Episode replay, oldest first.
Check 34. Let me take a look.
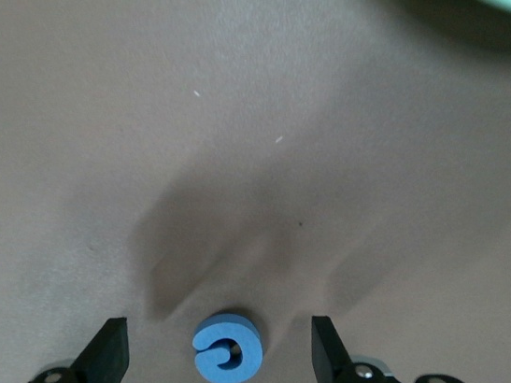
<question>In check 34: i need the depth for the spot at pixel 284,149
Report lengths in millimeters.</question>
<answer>154 mm</answer>
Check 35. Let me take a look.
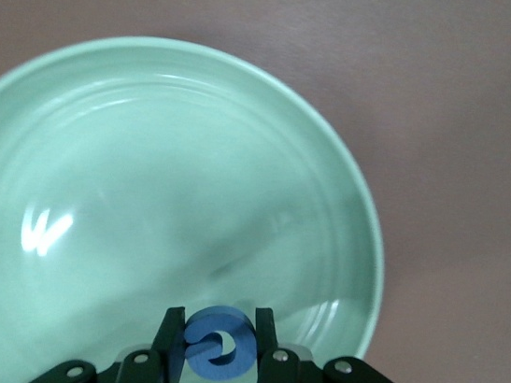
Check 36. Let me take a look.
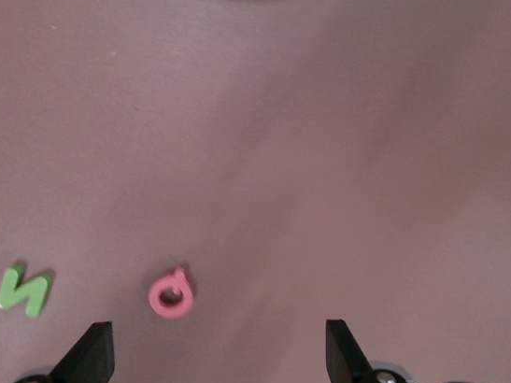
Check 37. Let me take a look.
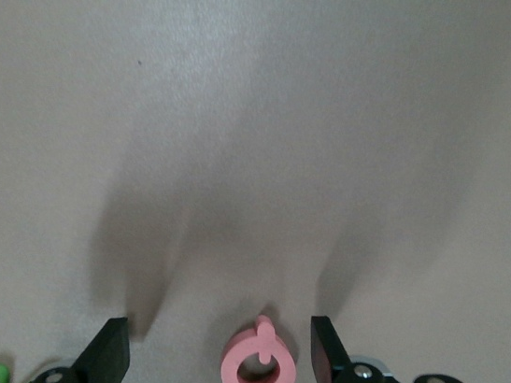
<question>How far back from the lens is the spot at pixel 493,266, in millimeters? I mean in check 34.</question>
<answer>166 mm</answer>
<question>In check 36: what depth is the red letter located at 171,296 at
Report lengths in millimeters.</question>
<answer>273 mm</answer>
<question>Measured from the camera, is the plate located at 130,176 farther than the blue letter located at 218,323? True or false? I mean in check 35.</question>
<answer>true</answer>
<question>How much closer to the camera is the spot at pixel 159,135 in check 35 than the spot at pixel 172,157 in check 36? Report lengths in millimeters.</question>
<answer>94 mm</answer>
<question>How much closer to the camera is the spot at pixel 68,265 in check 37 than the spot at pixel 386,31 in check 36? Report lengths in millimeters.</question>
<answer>113 mm</answer>
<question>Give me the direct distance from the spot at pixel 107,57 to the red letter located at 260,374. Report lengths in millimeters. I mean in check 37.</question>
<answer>150 mm</answer>
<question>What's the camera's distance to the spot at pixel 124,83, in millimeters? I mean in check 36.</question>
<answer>240 mm</answer>
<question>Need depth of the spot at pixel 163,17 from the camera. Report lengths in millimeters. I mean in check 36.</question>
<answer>235 mm</answer>
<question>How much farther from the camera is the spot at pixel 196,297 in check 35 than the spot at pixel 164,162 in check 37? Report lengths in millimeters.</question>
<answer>28 mm</answer>
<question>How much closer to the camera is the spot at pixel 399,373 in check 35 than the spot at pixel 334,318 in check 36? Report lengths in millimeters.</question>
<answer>108 mm</answer>
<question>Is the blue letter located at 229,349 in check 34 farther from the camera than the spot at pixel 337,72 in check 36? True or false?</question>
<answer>false</answer>
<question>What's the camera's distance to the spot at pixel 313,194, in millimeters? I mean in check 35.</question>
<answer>164 mm</answer>
